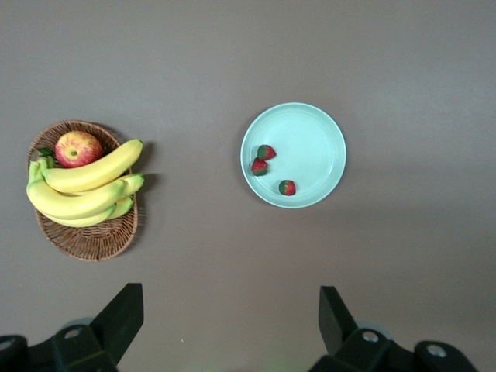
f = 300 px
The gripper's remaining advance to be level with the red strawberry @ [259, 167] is 41.1 centimeters.
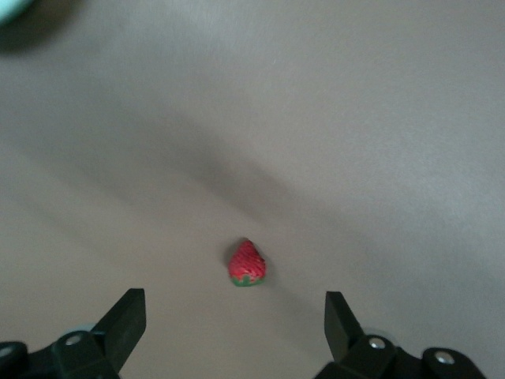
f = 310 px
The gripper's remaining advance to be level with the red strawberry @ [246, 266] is 7.7 centimeters.
